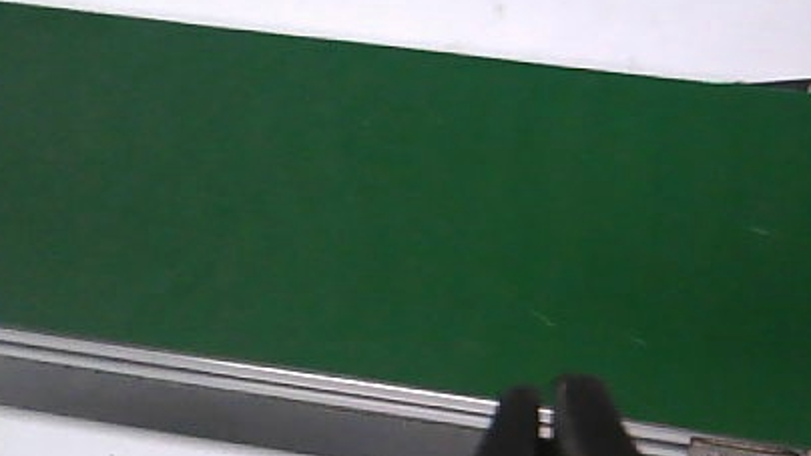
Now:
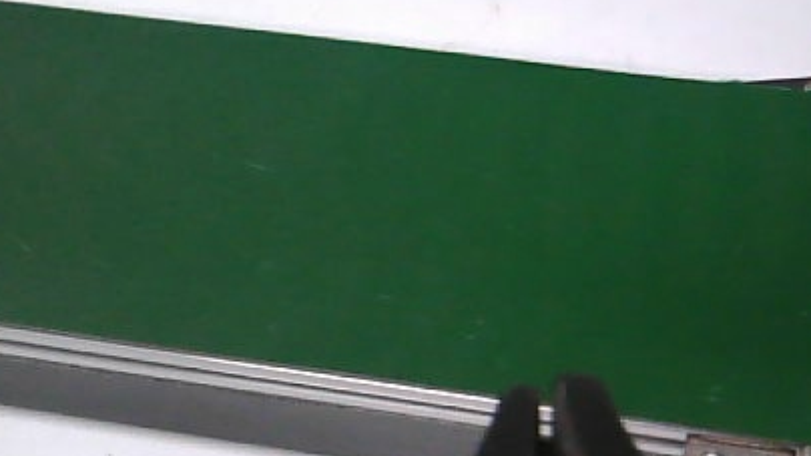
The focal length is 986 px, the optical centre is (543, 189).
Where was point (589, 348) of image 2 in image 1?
[591, 351]
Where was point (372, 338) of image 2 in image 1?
[374, 340]
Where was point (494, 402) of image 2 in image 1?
[494, 404]
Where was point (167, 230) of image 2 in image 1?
[169, 231]
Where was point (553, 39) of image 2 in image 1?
[555, 40]
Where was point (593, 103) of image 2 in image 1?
[595, 104]
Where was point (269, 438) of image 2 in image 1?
[271, 441]
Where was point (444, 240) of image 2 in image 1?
[446, 241]
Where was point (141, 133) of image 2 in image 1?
[143, 134]
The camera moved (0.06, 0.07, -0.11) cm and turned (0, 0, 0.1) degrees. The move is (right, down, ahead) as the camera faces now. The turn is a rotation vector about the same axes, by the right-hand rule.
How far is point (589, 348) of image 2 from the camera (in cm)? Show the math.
In image 1: (591, 351)
Lens distortion: small
With the camera's turn undone = (591, 351) rotated by (0, 0, -0.1) degrees = (591, 351)
Shift in y = 351 - 348 = 3 px, too small to triangulate
Depth by eye: about 32.1 cm
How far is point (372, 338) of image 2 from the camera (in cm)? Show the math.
In image 1: (374, 340)
Lens distortion: small
With the camera's turn undone = (374, 340) rotated by (0, 0, -0.1) degrees = (374, 340)
Shift in x = 374 - 372 = 2 px, too small to triangulate
Depth by eye: about 32.5 cm
